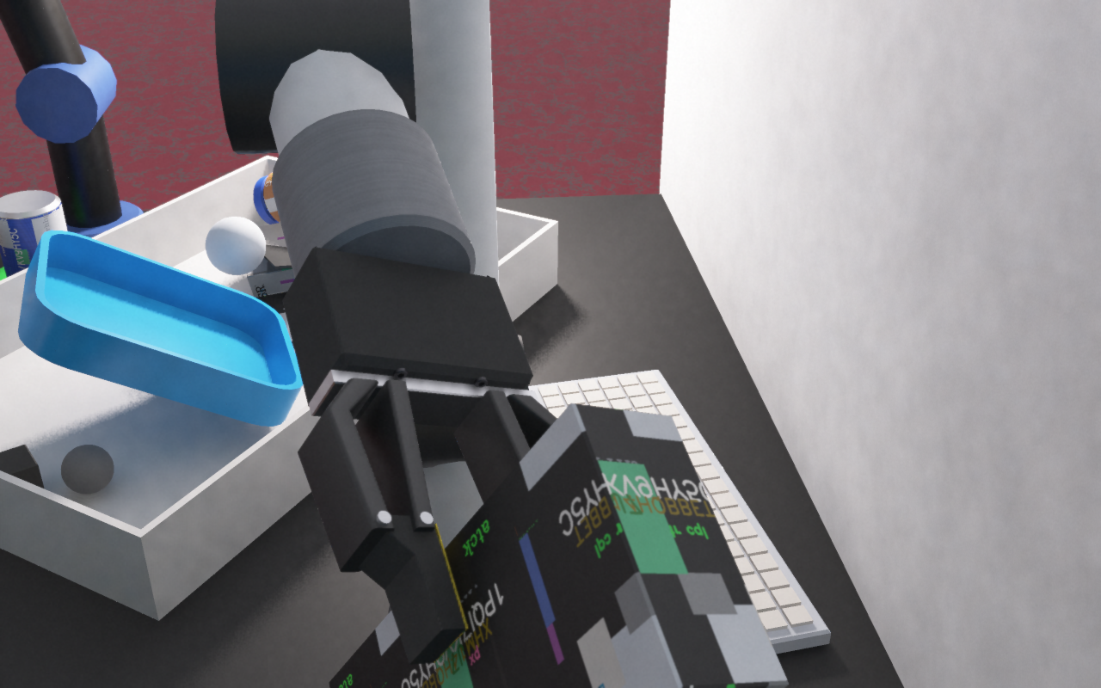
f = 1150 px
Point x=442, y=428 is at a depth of 65.5 cm.
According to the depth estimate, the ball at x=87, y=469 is 90.5 cm from the camera.
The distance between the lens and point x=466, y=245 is 45.0 cm.
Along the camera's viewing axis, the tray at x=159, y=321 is 102.8 cm out.
